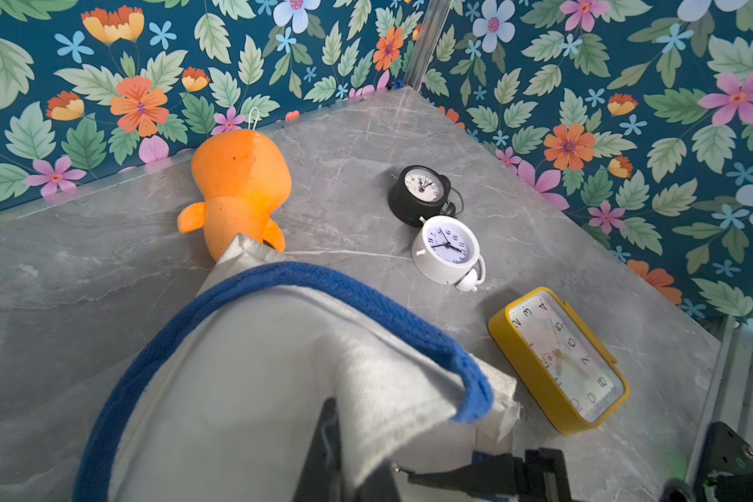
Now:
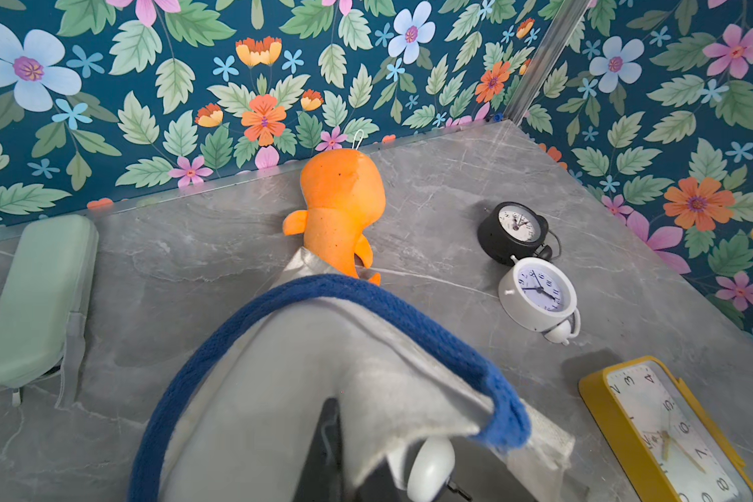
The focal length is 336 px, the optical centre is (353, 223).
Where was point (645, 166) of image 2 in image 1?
[526, 118]
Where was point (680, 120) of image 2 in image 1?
[549, 74]
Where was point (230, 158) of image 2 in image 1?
[106, 155]
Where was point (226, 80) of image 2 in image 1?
[79, 62]
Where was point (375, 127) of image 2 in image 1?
[275, 104]
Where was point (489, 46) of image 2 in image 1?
[379, 11]
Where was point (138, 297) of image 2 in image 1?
[0, 336]
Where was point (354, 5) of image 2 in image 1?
out of view
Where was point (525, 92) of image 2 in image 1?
[420, 57]
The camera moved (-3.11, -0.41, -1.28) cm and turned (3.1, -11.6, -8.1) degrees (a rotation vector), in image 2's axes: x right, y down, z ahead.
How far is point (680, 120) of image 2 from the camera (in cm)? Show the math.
Same point in image 1: (549, 74)
Lens distortion: small, but non-square pixels can throw off triangulation
Depth ≈ 53.2 cm
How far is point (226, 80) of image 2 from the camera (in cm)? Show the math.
Same point in image 1: (79, 62)
Lens distortion: small, but non-square pixels can throw off triangulation
Depth ≈ 45.0 cm
